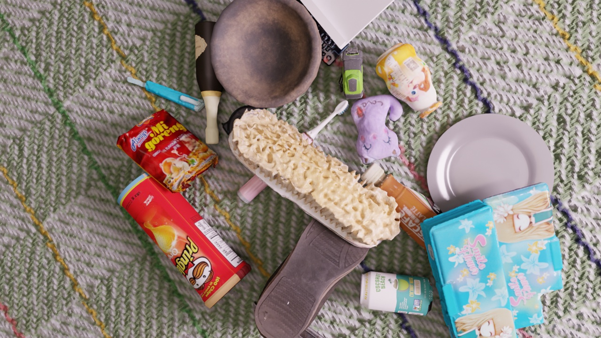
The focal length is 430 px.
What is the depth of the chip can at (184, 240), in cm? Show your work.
Edge pixels: (131, 182), (231, 288)
True size across the view ~ 22.4 cm
Size in pixels = sqrt((231 - 131)**2 + (288 - 182)**2) = 146 px
Depth = focal length * true size / size in pixels = 430 * 22.4 / 146 = 66.0 cm
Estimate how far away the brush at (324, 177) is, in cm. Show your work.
Edge pixels: (234, 119), (394, 237)
True size across the view ~ 27.9 cm
Size in pixels = sqrt((394 - 234)**2 + (237 - 119)**2) = 199 px
Depth = focal length * true size / size in pixels = 430 * 27.9 / 199 = 60.3 cm
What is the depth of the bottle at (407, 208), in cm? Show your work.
Edge pixels: (360, 177), (423, 237)
True size across the view ~ 12.7 cm
Size in pixels = sqrt((423 - 360)**2 + (237 - 177)**2) = 87 px
Depth = focal length * true size / size in pixels = 430 * 12.7 / 87 = 62.8 cm
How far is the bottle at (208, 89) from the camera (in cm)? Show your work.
Edge pixels: (201, 20), (216, 143)
True size across the view ~ 19.3 cm
Size in pixels = sqrt((216 - 201)**2 + (143 - 20)**2) = 124 px
Depth = focal length * true size / size in pixels = 430 * 19.3 / 124 = 66.9 cm
